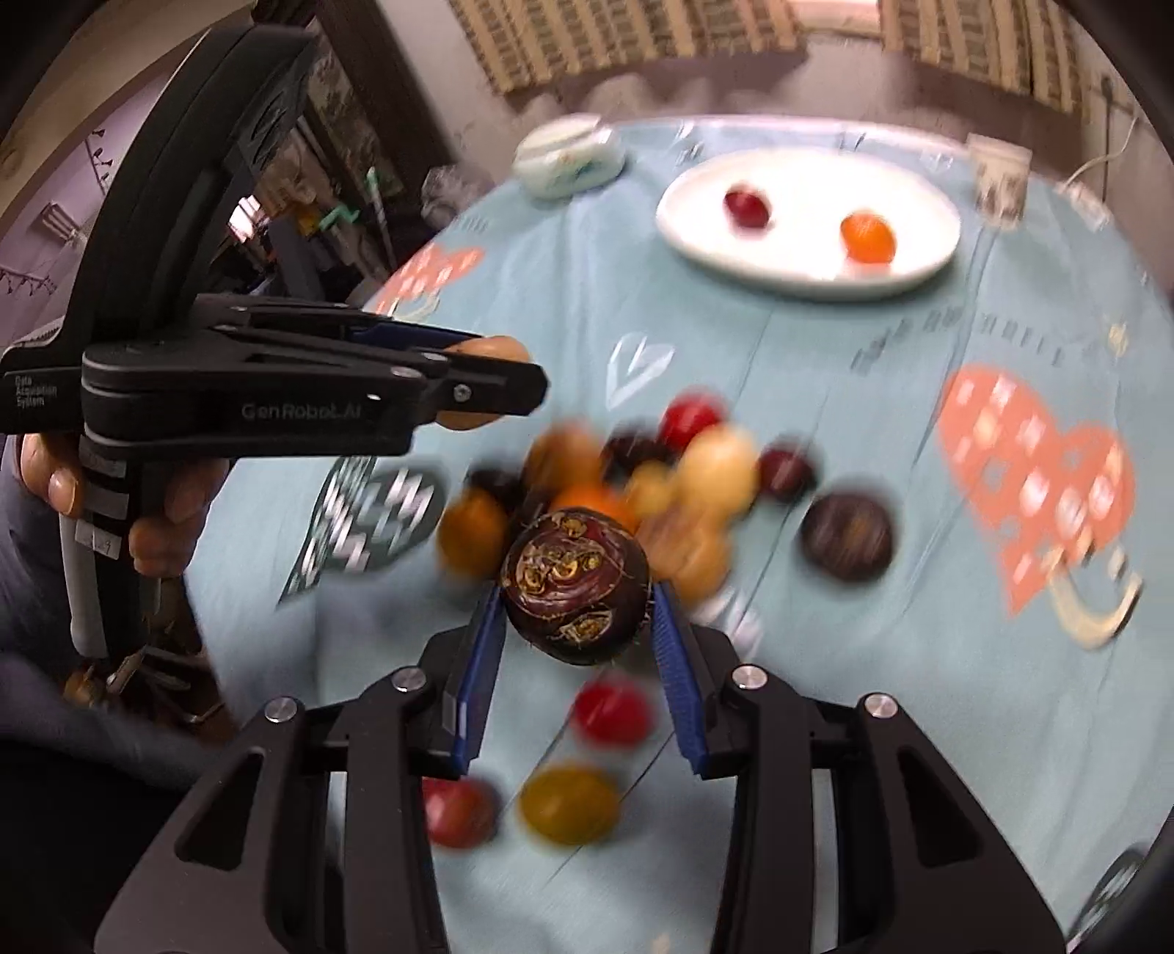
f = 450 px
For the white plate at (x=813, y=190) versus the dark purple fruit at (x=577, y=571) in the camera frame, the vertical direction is up.
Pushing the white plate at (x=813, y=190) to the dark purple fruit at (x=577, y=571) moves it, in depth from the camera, closer
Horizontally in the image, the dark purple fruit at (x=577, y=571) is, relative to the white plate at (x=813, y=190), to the left.
